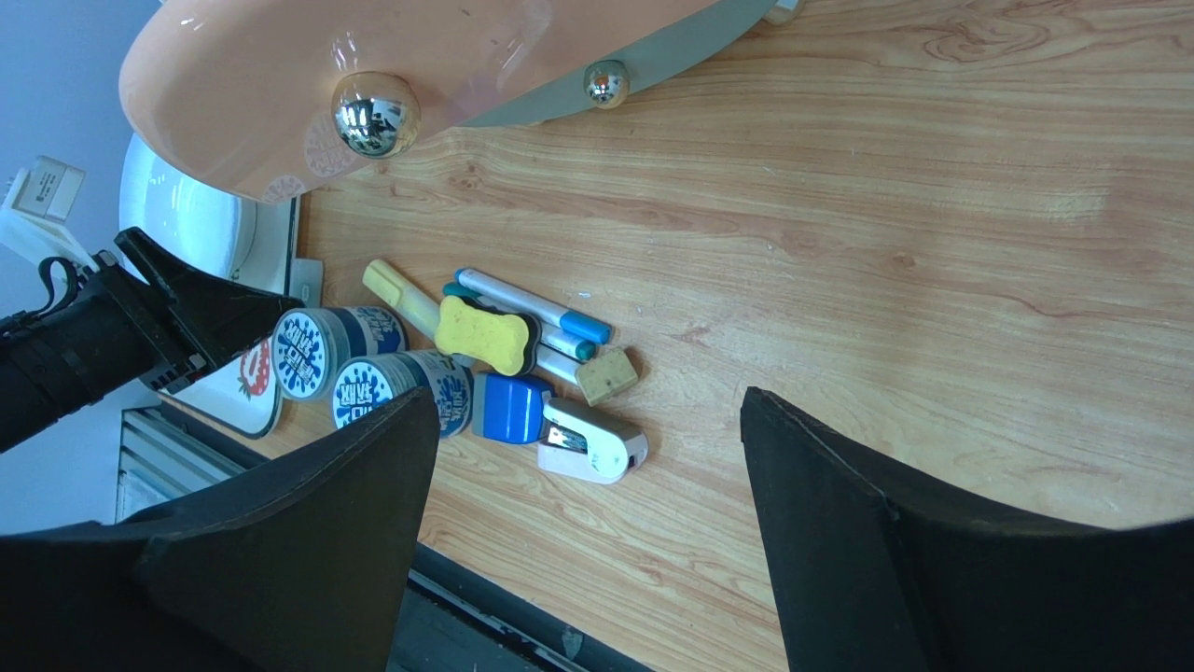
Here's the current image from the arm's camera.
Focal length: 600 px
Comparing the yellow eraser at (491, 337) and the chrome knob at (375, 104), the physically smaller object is the chrome knob.
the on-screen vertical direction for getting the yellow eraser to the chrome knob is up
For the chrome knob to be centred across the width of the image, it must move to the right.
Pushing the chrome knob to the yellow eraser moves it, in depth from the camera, farther
